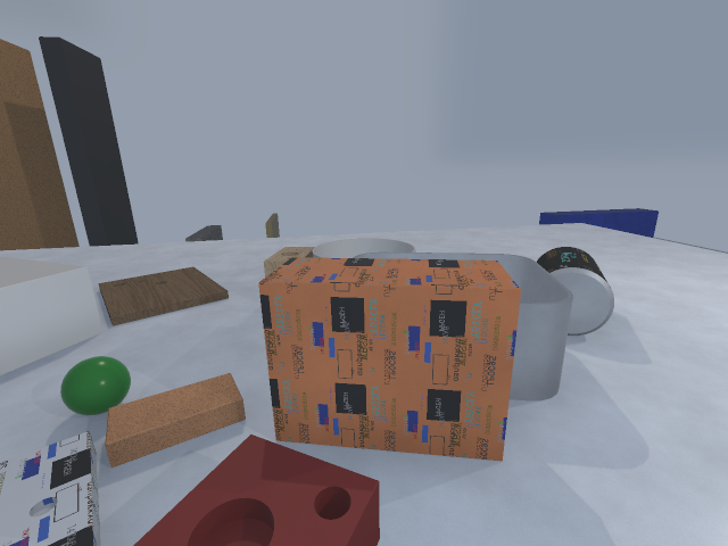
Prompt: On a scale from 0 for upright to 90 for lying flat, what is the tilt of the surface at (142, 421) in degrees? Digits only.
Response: 90

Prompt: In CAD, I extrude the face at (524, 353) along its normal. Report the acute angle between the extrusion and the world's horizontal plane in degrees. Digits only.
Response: 0

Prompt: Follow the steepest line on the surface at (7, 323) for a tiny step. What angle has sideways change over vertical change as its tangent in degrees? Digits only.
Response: 0

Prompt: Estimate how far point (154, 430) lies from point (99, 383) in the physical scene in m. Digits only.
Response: 0.064

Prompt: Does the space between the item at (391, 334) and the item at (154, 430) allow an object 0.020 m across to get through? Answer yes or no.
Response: Yes.

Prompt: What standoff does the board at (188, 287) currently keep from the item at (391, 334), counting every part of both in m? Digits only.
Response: 0.261

